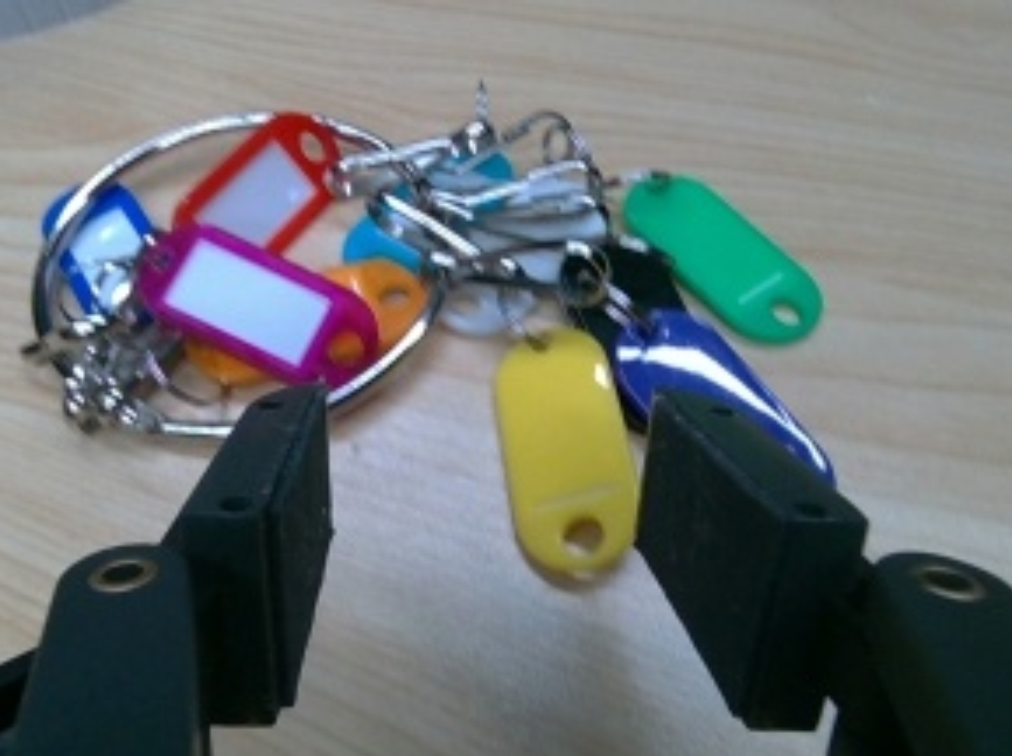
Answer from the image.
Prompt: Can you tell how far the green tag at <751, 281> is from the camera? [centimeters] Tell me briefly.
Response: The green tag at <751, 281> lies at roughly 15.4cm from the camera.

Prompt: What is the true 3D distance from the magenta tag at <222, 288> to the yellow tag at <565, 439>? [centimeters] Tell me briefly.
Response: Going straight from the magenta tag at <222, 288> to the yellow tag at <565, 439> covers 7.0cm.

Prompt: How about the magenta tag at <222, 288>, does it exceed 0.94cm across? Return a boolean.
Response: true

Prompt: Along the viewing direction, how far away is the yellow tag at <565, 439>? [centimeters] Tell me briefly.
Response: The yellow tag at <565, 439> is at a depth of 13.2cm.

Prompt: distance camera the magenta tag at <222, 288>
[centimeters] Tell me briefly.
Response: The distance from the camera to the magenta tag at <222, 288> is 14.5cm.

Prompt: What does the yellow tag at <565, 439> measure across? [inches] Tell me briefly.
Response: To grasp the yellow tag at <565, 439>, the gripper must open about 0.8in.

